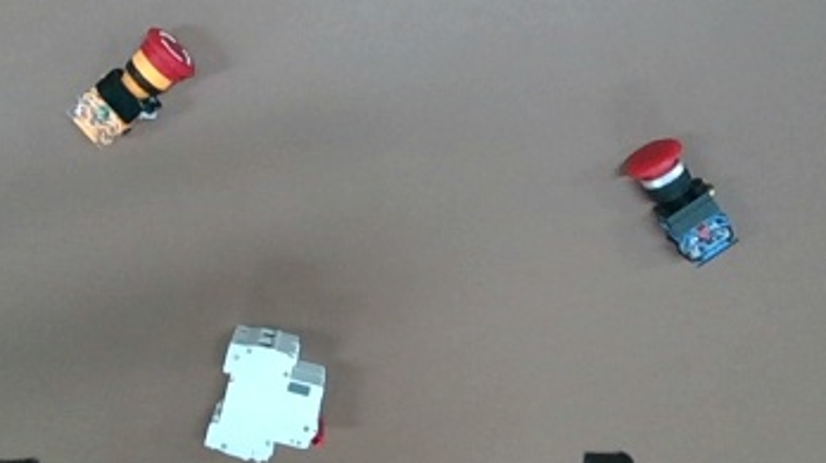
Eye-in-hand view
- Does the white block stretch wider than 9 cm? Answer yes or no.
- no
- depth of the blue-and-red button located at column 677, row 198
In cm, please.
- The blue-and-red button located at column 677, row 198 sits 58 cm from the camera.
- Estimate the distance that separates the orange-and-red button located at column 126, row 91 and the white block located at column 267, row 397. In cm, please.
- Straight-line distance, the orange-and-red button located at column 126, row 91 to the white block: 21 cm.
